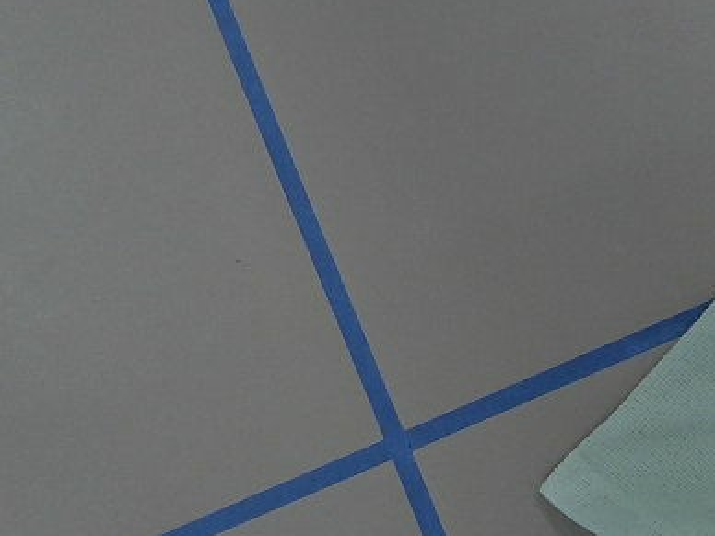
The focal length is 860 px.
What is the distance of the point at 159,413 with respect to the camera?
42.1 centimetres

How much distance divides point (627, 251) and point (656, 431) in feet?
0.276

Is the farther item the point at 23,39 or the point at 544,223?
the point at 23,39

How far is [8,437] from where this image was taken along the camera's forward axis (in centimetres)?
43.2

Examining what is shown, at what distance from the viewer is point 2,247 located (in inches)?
17.62

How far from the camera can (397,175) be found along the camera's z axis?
0.419 metres

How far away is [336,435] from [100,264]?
0.478 ft

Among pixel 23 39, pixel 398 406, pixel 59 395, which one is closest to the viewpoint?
pixel 398 406

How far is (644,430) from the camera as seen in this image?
1.239 ft

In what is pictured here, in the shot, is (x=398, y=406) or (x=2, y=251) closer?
(x=398, y=406)

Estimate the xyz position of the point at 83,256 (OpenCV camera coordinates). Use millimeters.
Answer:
(-135, -6, 439)

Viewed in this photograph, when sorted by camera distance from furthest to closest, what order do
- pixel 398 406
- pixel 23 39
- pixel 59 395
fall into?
pixel 23 39 > pixel 59 395 > pixel 398 406

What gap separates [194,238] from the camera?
431mm

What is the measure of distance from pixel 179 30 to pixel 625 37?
0.742 ft

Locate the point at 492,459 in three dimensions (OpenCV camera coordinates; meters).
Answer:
(0.062, 0.088, 0.392)

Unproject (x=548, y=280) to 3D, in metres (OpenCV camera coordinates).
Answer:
(0.090, 0.006, 0.400)

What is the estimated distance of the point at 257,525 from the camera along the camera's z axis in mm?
405

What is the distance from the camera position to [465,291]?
40.5cm

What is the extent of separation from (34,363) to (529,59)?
28.6 cm

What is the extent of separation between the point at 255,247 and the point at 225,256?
1.5cm

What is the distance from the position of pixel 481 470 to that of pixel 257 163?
0.185m

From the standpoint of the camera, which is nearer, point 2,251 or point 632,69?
point 632,69

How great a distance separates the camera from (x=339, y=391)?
0.408 m
